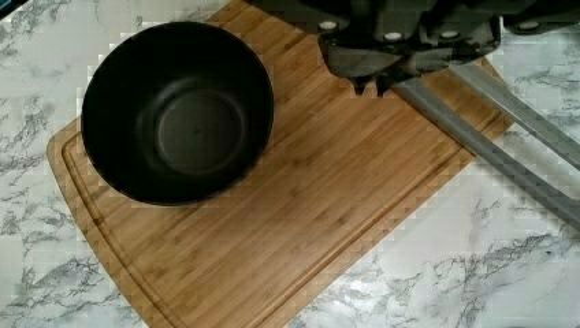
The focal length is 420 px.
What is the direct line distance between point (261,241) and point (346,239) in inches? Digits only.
3.2
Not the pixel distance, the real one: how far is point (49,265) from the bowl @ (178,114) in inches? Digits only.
7.9
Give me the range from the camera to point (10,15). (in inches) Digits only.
19.9
